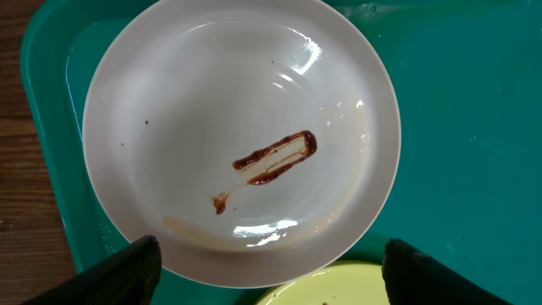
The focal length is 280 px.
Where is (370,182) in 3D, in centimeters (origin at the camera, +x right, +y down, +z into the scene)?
(6.1, 1.8, 17.2)

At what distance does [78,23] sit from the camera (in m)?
0.151

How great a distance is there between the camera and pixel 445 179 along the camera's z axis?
0.194 m

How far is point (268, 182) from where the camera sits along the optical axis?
0.600 feet

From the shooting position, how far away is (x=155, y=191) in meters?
0.181

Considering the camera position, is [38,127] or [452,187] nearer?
[38,127]

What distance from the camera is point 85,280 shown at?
0.206 ft

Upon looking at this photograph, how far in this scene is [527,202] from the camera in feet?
0.668

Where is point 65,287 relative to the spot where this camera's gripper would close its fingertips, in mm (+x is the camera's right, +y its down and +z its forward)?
(-45, -4, -36)

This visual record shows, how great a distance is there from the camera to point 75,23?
0.150 m

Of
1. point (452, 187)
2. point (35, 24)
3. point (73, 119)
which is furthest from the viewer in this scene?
point (452, 187)

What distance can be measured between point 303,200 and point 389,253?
0.094m

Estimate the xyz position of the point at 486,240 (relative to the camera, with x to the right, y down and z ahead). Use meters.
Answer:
(0.164, 0.067, 0.210)

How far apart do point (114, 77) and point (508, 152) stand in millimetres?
266

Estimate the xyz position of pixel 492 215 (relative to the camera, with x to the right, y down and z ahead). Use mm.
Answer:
(165, 47, 205)

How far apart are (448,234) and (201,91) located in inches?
8.13

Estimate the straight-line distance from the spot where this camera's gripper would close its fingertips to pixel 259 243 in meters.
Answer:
0.097

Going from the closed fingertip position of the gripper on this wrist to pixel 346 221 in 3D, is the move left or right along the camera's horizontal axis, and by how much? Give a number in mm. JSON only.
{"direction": "right", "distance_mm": 49}

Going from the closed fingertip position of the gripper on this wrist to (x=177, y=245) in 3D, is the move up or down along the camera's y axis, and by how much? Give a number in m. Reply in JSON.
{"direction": "down", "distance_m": 0.028}

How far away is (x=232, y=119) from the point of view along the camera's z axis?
174mm

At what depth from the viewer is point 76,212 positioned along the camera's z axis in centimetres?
18.2

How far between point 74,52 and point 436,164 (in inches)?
9.54

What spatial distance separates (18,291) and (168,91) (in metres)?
0.192

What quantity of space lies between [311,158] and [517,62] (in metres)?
0.148

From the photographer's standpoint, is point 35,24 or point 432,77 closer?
point 35,24

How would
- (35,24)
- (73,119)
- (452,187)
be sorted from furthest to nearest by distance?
(452,187)
(73,119)
(35,24)

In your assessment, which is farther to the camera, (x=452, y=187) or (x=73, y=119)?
(x=452, y=187)
